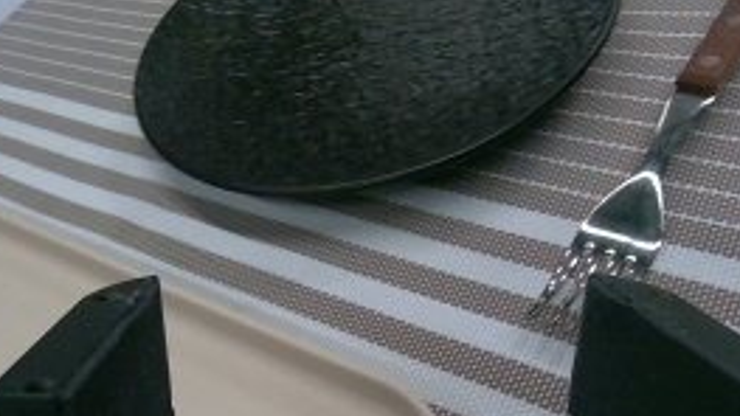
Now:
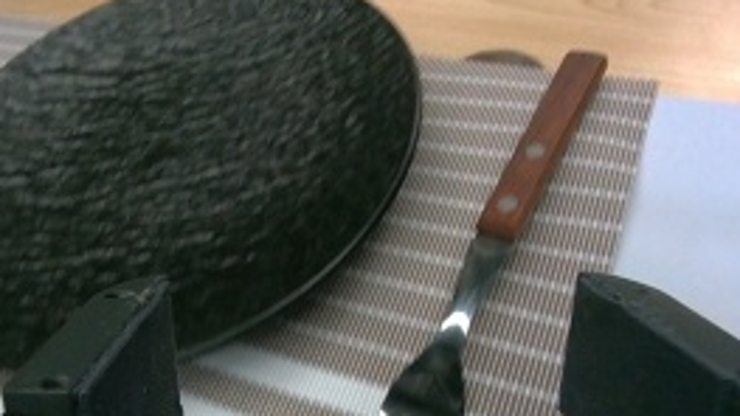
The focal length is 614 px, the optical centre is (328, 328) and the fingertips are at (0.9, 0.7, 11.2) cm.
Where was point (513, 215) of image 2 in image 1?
[717, 68]
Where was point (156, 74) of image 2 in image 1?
out of view
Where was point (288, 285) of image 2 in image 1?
[474, 137]
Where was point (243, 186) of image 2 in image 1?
[444, 54]
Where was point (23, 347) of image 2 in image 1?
[247, 173]
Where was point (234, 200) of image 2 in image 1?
[436, 64]
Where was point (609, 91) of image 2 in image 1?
out of view
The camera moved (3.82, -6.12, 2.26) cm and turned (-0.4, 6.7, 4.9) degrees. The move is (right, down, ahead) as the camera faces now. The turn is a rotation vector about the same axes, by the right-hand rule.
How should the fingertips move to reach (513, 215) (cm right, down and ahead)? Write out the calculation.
Same point in image 1: (717, 68)
Lens distortion: small
Corrected for the turn = (717, 68) rotated by (0.4, -6.7, -4.9) degrees = (602, 52)
Disparity in y = 52 - 215 = -163 px
Pixels from centre = 52 - 328 = -276 px
Depth = (focal length * move down - pixels from centre * move ahead) / disparity = (614 * (-6.12) - (-276) * 2.26) / (-163) = (-3757.68 - (-623.76)) / (-163) = -3133.92 / (-163) = 19.2 cm
Right of the camera = (x - centre x) * depth / focal length = (513 - 328) * 19.2 / 614 = 5.8 cm
Down from the camera = (y - centre y) * depth / focal length = (215 - 328) * 19.2 / 614 = -3.5 cm
Offset = (right, down, depth) - fingertips = (5.8, -3.5, 19.2) - (0.9, 0.7, 11.2) = (4.9, -4.2, 8.0) cm
Would the fingertips close on that exact spot? no
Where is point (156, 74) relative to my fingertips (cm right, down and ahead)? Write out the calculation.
Same point in image 1: out of view, so can't triangulate
Estimated depth ≈ 27.5 cm
Right of the camera ≈ -7.8 cm
Down from the camera ≈ -11.5 cm
Offset = (right, down, depth) - fingertips = (-7.8, -11.5, 27.5) - (0.9, 0.7, 11.2) = (-8.7, -12.2, 16.3) cm
Would the fingertips close on that exact spot? no
